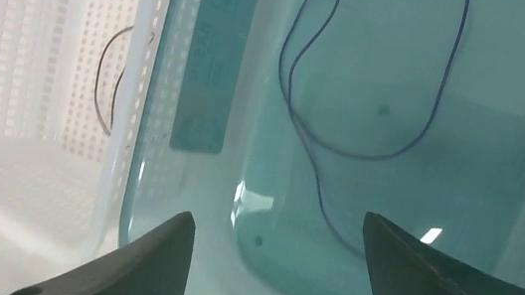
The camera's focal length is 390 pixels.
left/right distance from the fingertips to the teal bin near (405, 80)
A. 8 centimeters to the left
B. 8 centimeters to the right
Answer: B.
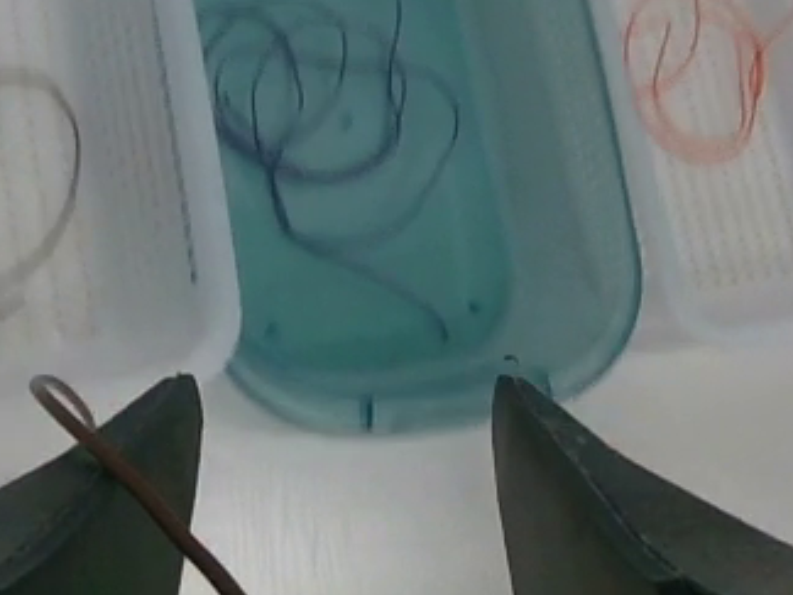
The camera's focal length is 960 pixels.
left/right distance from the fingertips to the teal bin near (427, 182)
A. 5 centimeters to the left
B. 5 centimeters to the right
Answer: B.
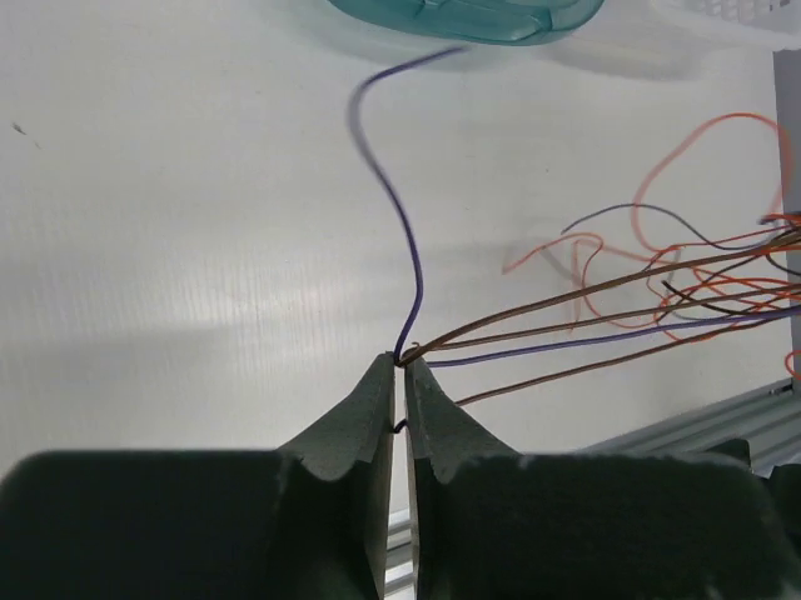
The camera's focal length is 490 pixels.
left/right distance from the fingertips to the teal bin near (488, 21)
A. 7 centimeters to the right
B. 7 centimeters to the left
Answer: A.
